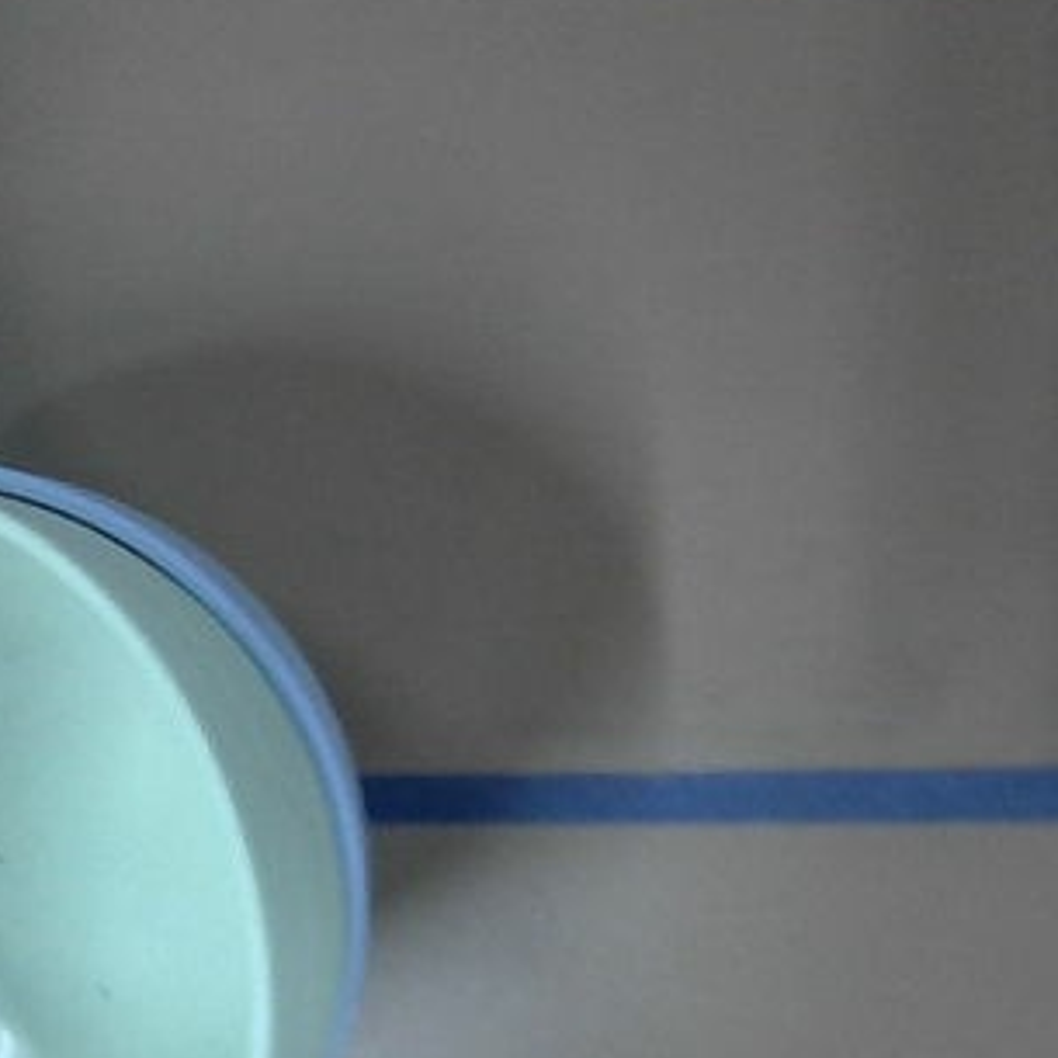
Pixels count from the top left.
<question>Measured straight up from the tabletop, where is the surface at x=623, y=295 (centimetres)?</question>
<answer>0.0 cm.</answer>
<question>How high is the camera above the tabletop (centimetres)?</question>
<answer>27.3 cm.</answer>
